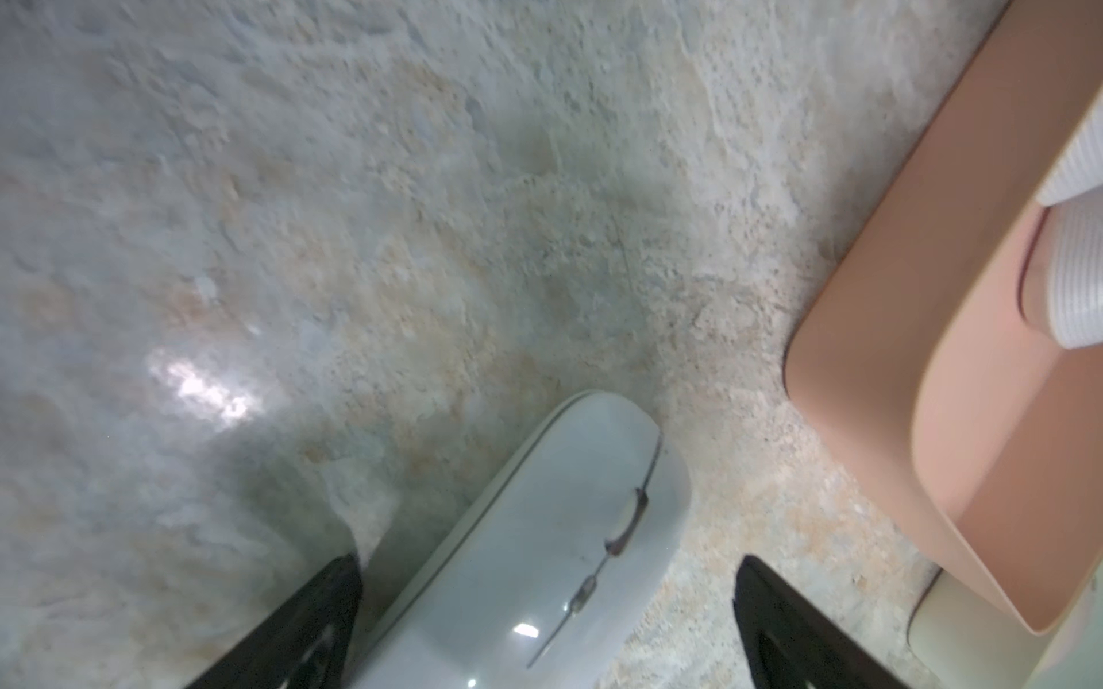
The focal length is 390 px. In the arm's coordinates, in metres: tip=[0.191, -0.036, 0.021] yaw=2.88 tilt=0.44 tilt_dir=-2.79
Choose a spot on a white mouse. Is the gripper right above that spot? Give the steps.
White mouse: pixel (523, 604)
Spot straight below the gripper: (544, 569)
Offset right in the picture ≈ -0.008 m
Offset up in the picture ≈ -0.001 m
Picture right, in the arm's axes = (cos(yaw), sin(yaw)) = (cos(2.88), sin(2.88)) = (-0.966, 0.259)
Picture up, in the arm's axes = (-sin(yaw), cos(yaw)) = (-0.259, -0.966)
Move = offset right × picture right + offset up × picture up = -0.008 × (-0.966, 0.259) + (-0.001) × (-0.259, -0.966) = (0.008, -0.001) m
New position = tip + move = (0.191, -0.036) + (0.008, -0.001) = (0.199, -0.037) m
Distance to move = √(0.008² + (-0.001)²) = 0.008 m
Lined up (within 0.02 m)? 0.008 < 0.02, so yes
